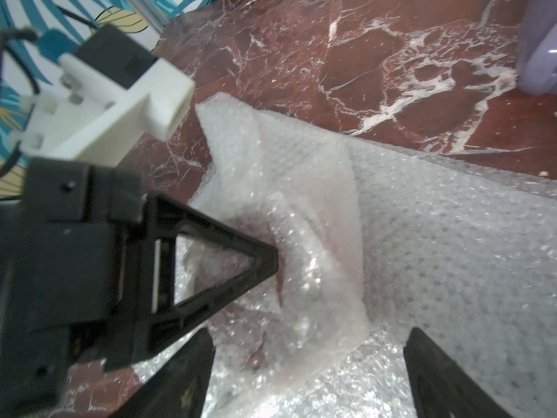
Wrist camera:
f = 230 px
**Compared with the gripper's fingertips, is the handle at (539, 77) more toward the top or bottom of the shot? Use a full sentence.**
The handle at (539, 77) is nearer the top of the shot than the gripper's fingertips.

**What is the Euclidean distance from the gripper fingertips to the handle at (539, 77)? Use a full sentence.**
The separation between the fingertips and the handle at (539, 77) measures 20.4cm.

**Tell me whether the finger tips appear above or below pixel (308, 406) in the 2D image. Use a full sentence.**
The finger tips appear above pixel (308, 406) in the 2D image.

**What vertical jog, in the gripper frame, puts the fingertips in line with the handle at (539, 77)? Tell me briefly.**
Move the gripper 8.9cm up.

